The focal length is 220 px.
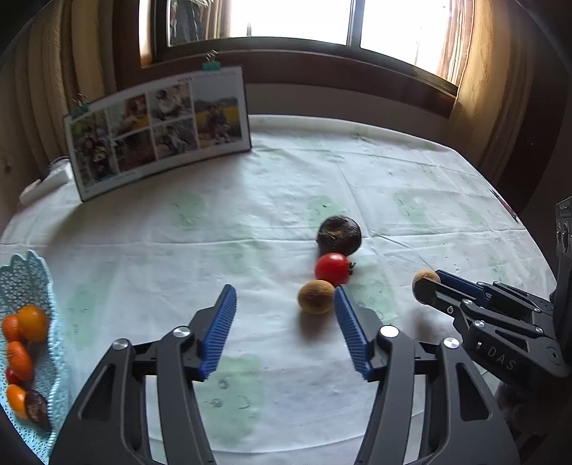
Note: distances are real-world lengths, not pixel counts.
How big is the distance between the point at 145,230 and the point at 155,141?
0.474ft

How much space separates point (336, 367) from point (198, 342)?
0.103 meters

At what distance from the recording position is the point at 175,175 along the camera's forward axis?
27.8cm

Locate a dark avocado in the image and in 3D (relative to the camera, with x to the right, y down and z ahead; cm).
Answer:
(339, 234), at (4.7, 0.0, 18.5)

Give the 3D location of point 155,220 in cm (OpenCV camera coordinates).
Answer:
(-14.3, -1.5, 21.5)

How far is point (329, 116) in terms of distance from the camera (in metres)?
0.643

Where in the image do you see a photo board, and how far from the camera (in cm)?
(157,130), 25.1 cm

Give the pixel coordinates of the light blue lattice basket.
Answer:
(26, 282)

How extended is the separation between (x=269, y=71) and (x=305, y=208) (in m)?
0.563

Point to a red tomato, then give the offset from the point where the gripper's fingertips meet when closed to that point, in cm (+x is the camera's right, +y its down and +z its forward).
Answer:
(332,268), offset (3.7, -0.9, 3.2)

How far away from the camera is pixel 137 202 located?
0.235 m

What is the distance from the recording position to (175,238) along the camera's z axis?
0.657 ft

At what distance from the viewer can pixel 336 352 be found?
137 mm

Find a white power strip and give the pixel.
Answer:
(47, 180)

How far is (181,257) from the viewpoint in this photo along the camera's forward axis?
0.606 feet

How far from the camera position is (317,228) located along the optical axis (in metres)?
0.221

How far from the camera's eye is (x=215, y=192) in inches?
9.94

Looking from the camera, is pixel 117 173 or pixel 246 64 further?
pixel 246 64

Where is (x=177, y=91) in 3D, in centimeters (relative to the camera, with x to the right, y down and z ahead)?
(-15.1, -20.3, 23.8)

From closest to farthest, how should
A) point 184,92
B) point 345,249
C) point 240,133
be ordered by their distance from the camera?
point 345,249
point 184,92
point 240,133

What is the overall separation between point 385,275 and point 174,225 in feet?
0.707

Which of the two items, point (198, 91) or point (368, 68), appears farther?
point (368, 68)
